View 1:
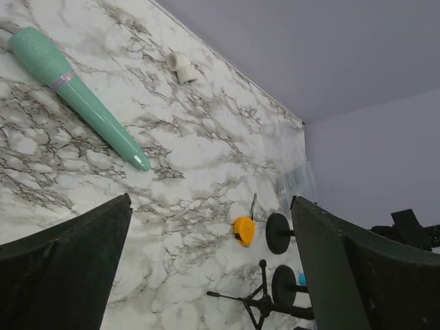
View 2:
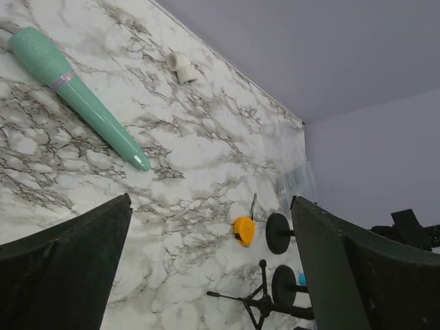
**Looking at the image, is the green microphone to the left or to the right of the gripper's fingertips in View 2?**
left

